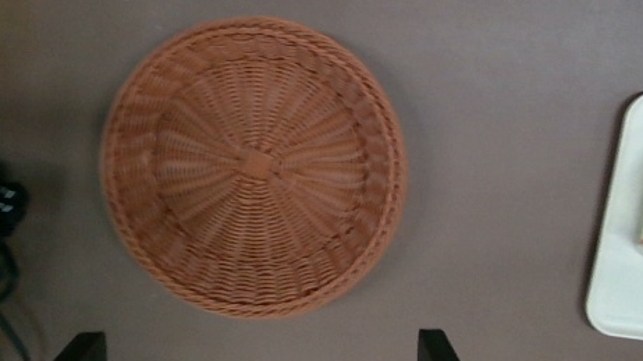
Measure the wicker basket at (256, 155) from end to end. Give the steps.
Actual span ≈ 29.0 cm
Edge pixels: (102, 167), (405, 167)
Span in the image = 405 - 102 = 303 px
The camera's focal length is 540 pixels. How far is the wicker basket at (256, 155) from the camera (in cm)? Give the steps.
Depth = focal length * actual span / span in the image = 540 * 29.0 / 303 = 51.7 cm
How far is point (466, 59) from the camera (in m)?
0.556
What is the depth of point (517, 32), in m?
0.552
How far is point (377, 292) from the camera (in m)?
0.583
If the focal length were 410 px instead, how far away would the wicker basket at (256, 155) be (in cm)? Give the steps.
Depth = focal length * actual span / span in the image = 410 * 29.0 / 303 = 39.2 cm
